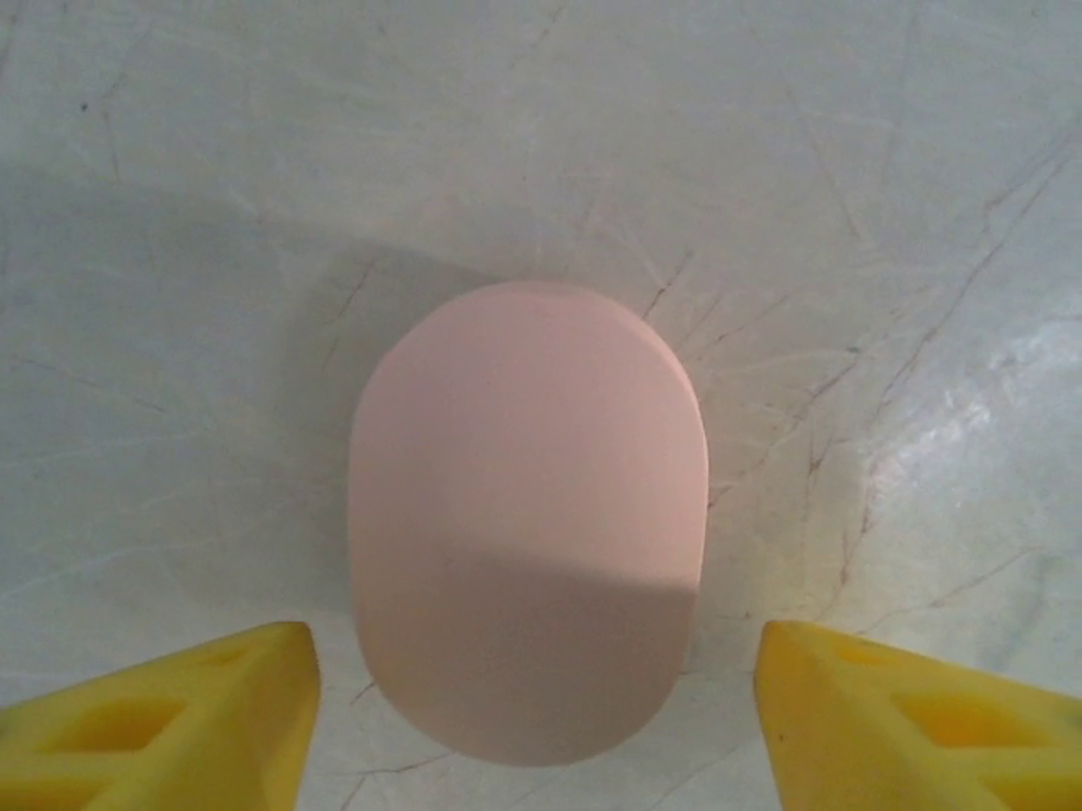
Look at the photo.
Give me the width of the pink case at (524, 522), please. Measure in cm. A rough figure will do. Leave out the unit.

4

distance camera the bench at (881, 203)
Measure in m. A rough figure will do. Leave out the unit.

0.08

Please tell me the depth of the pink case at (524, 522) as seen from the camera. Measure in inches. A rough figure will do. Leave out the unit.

3

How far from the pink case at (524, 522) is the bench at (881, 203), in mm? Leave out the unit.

61

